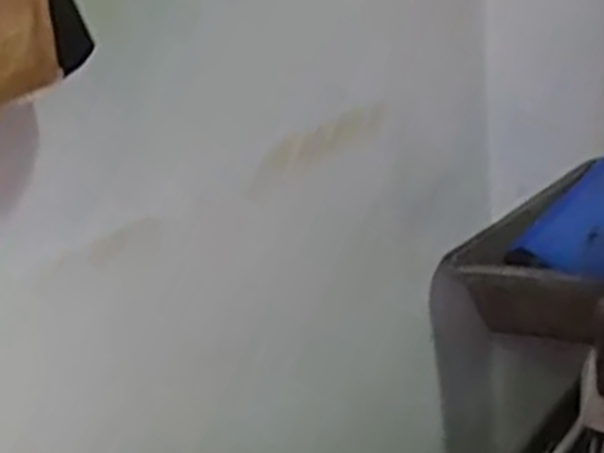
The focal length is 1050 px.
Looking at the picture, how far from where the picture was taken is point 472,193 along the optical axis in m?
1.451

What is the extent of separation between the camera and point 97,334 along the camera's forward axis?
3.007 ft

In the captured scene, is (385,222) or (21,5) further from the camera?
(385,222)

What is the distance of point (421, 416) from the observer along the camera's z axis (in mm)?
1444

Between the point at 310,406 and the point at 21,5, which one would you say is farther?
the point at 310,406

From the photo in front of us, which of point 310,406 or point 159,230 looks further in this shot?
point 310,406

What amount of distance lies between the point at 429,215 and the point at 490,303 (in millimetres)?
142

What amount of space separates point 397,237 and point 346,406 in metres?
0.232

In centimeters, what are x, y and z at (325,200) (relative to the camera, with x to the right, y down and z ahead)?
(2.8, -3.1, 126.1)

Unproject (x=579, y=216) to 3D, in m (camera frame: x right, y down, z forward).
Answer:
(0.356, -0.013, 1.354)

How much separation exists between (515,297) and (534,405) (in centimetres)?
25.4

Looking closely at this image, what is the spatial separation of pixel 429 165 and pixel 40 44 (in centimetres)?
72.1

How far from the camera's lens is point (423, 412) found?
1444 millimetres

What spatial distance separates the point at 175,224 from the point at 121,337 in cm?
12.1

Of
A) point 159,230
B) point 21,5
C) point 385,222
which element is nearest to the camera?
point 21,5

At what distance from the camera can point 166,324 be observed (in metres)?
1.003

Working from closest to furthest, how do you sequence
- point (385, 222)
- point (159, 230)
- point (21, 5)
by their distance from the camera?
point (21, 5) < point (159, 230) < point (385, 222)

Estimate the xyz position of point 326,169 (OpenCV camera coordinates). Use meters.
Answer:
(0.029, -0.067, 1.232)

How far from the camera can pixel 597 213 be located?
1336 mm

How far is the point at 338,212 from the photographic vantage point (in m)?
1.277

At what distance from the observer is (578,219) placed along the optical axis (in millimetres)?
1353

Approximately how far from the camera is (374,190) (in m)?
1.282

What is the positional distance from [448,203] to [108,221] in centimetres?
58.6
